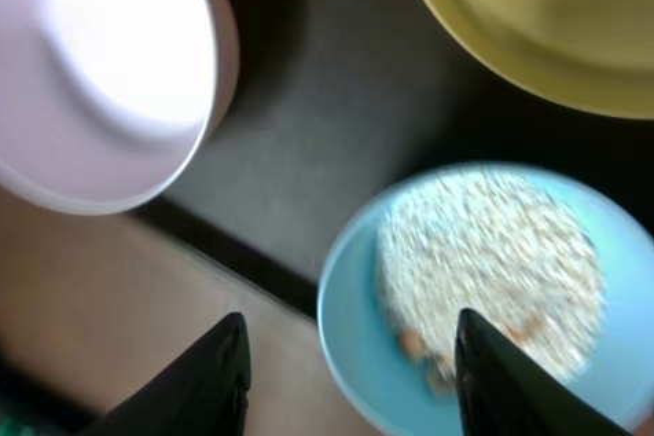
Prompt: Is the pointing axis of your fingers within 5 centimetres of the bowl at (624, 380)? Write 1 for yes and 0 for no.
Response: 0

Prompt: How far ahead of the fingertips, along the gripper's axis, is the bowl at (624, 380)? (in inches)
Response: Something like 2.2 inches.

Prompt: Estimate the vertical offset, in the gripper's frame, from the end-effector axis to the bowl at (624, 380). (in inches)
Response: Shift 2.8 inches down.

